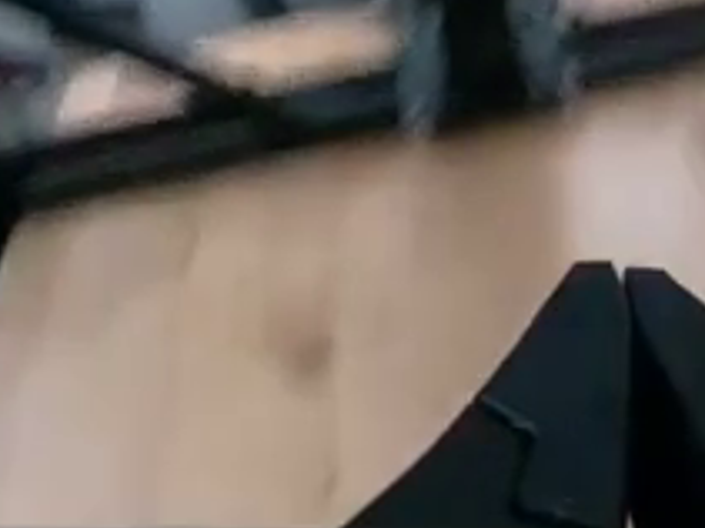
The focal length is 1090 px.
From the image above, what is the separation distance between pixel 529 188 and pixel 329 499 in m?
0.241

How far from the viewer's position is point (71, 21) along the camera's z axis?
2.309 ft

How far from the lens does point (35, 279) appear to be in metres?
0.756

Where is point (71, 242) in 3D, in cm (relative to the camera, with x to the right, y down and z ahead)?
(-18.5, -1.8, 77.4)

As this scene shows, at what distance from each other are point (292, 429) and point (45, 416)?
0.154m

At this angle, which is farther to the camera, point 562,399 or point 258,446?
point 258,446

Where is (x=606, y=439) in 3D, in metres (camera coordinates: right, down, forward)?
(0.017, 0.011, 0.070)

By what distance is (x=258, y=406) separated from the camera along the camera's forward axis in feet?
2.020

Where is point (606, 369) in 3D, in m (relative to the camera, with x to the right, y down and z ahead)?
(0.019, 0.008, 0.079)

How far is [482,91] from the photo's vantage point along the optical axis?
743 millimetres

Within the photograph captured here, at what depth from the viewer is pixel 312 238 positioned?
2.318 feet

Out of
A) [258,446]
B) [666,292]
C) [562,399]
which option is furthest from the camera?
[258,446]

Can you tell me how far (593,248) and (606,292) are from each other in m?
0.549

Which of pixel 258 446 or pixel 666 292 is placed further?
pixel 258 446

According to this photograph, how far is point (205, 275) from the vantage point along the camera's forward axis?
2.331 ft

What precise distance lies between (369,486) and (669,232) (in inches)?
8.98

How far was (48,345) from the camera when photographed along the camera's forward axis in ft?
2.299

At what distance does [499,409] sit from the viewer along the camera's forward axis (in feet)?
0.245

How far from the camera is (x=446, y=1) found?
2.292 feet

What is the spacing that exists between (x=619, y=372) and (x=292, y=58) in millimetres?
814

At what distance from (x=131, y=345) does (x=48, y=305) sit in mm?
84

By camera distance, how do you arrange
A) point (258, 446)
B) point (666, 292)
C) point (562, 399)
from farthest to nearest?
point (258, 446) > point (666, 292) > point (562, 399)
